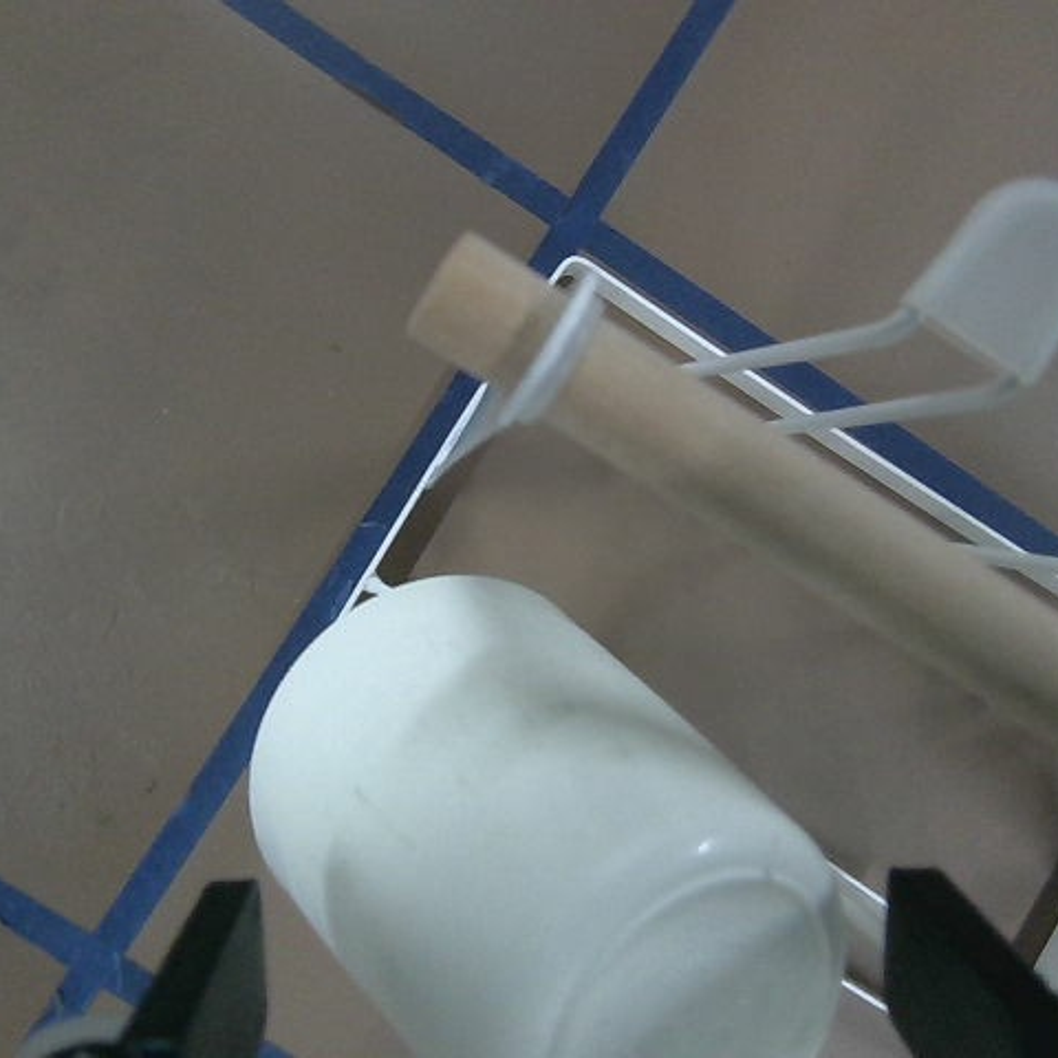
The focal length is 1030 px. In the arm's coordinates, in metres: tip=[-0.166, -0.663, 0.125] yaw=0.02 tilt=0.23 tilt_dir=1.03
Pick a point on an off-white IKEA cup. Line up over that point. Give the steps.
Off-white IKEA cup: at (530, 860)
Going straight down, the gripper lands at: (567, 898)
Offset right in the image ≈ -0.010 m
Offset up in the image ≈ 0.013 m
Image right, in the arm's axes = (cos(yaw), sin(yaw)) = (cos(0.02), sin(0.02)) = (1.000, 0.020)
Image up, in the arm's axes = (-sin(yaw), cos(yaw)) = (-0.020, 1.000)
Move = offset right × image right + offset up × image up = -0.010 × (1.000, 0.020) + 0.013 × (-0.020, 1.000) = (-0.010, 0.013) m
Goal = tip + move = (-0.166, -0.663) + (-0.010, 0.013) = (-0.176, -0.650) m
Distance to move = √((-0.010)² + 0.013²) = 0.016 m
Lined up to begin with (within 0.02 m)? 0.016 < 0.02, so yes
